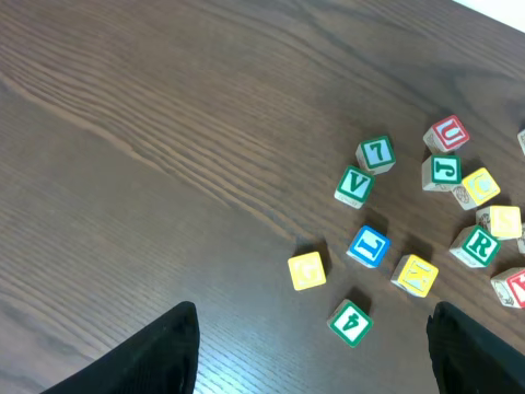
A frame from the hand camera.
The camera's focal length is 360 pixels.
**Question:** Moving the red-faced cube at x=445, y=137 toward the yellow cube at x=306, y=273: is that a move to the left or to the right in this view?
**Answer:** Left

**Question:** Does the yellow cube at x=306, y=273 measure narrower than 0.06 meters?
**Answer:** Yes

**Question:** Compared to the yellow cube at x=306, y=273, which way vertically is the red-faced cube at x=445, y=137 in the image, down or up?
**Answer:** Up

